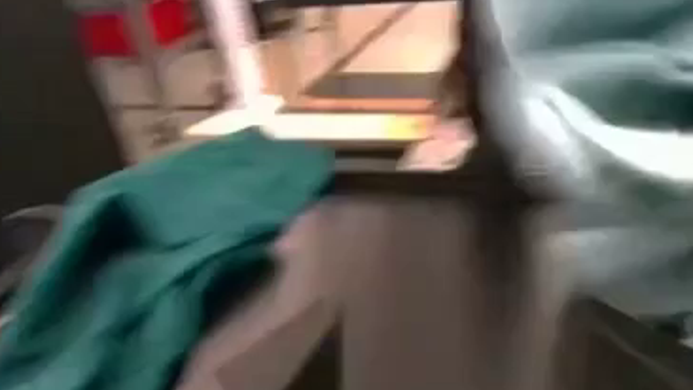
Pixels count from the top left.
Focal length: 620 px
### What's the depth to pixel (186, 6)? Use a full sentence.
The image puts pixel (186, 6) at a depth of 349.9 centimeters.

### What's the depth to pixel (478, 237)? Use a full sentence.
The image puts pixel (478, 237) at a depth of 51.6 centimeters.

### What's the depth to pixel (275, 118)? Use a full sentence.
The image puts pixel (275, 118) at a depth of 82.1 centimeters.

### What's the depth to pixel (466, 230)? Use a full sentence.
The image puts pixel (466, 230) at a depth of 52.7 centimeters.

